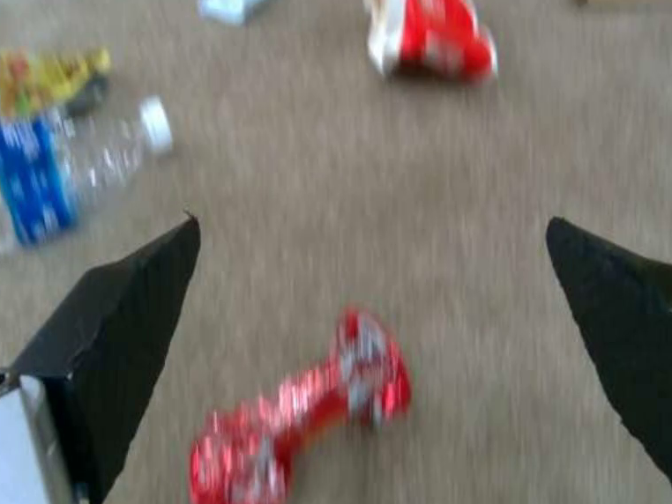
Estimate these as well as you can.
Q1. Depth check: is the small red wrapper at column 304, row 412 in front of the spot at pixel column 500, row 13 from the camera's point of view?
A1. Yes

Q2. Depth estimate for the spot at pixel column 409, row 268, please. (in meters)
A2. 0.326 m

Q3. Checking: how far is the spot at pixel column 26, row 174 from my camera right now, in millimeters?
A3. 322 mm

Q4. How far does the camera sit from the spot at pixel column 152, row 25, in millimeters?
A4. 534 mm

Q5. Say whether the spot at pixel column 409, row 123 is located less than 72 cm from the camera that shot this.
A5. Yes

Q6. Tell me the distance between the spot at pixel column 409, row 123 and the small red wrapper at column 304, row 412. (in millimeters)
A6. 251 mm

